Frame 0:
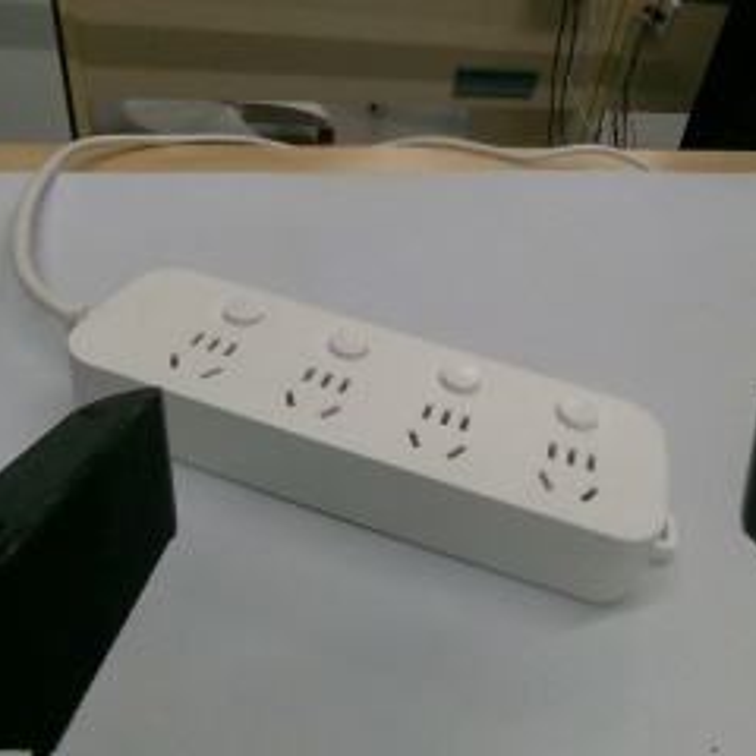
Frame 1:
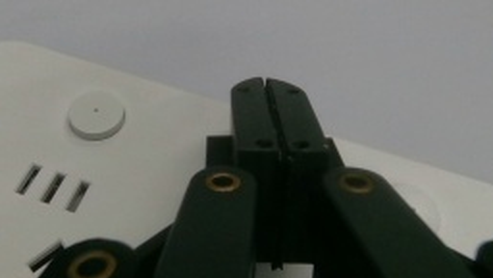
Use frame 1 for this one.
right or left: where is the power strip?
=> left
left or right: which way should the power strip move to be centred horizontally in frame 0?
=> left
